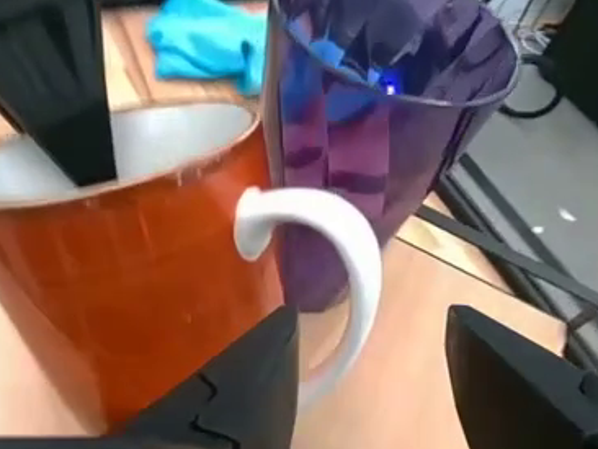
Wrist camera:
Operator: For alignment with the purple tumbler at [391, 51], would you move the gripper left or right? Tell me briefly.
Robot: Right, I think.
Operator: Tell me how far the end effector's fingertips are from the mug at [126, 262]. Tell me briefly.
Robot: 7.3 cm in a straight line.
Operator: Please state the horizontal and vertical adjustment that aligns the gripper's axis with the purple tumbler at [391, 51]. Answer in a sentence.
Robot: It's 1.5 cm right and 5.0 cm up in the gripper's frame.
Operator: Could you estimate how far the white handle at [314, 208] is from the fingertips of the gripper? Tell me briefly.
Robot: 5.0 cm from the fingertips.
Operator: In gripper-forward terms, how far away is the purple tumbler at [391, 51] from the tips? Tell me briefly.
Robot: 14.4 cm forward.
